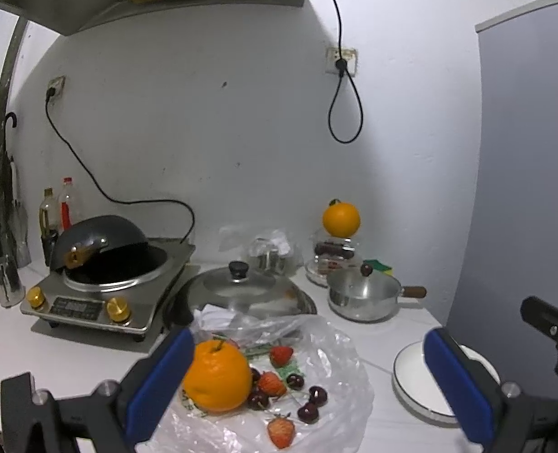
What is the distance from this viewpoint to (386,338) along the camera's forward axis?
478mm

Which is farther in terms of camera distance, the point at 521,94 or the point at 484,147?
the point at 484,147

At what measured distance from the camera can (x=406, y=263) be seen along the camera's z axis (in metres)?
0.866

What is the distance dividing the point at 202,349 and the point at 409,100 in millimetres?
867

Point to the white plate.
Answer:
(417, 395)

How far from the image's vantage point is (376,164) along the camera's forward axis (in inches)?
31.25

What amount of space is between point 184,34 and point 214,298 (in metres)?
0.776

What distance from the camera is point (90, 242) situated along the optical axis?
52.7 centimetres

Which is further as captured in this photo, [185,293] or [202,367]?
[185,293]

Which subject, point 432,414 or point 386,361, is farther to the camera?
point 386,361

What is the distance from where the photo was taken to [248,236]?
0.828 meters

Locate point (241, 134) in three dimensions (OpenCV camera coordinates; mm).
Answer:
(-111, -265, 764)

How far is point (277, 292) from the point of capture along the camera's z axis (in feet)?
1.779

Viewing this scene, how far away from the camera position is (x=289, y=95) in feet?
2.434

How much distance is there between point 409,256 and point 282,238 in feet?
1.495

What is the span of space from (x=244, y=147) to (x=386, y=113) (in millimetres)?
435

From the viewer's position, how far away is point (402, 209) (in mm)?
825

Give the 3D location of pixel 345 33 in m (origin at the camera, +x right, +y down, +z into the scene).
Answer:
(0.185, -0.606, 0.695)
